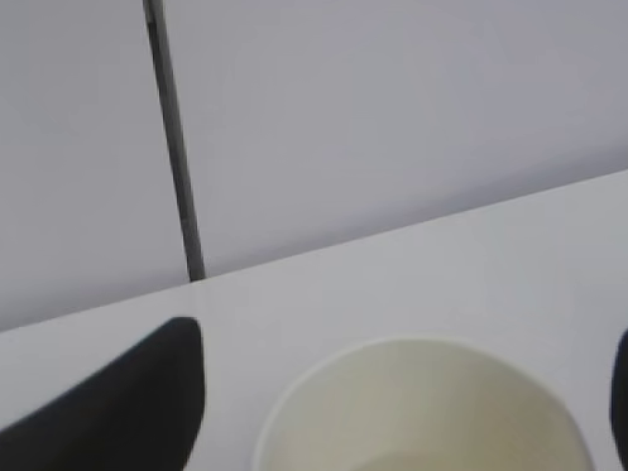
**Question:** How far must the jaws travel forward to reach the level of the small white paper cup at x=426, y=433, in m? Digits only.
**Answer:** 0.04

